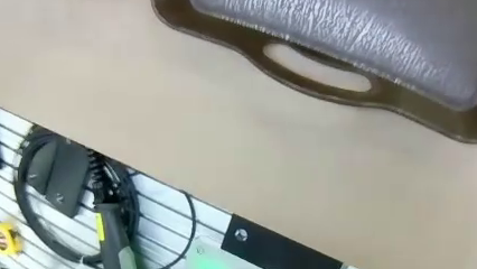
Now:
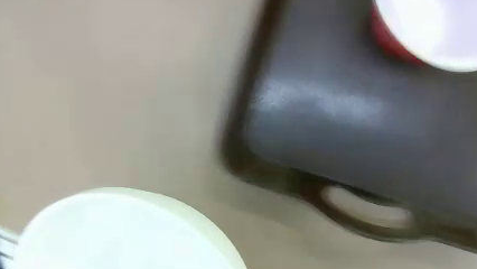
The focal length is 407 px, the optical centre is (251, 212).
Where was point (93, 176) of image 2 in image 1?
[57, 39]
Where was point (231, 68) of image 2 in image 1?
out of view
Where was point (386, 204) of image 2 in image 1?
[341, 68]
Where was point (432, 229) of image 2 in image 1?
[391, 97]
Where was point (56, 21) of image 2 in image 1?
out of view
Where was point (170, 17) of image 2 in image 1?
out of view
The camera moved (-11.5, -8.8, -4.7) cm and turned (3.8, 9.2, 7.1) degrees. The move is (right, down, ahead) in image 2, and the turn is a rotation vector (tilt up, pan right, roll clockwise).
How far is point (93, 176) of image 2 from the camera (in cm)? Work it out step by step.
Match in image 1: (57, 39)
Lens distortion: too large to triangulate
Estimated depth ~ 37.2 cm
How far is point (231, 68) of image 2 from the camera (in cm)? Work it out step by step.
Match in image 1: out of view, so can't triangulate
Estimated depth ~ 33.5 cm
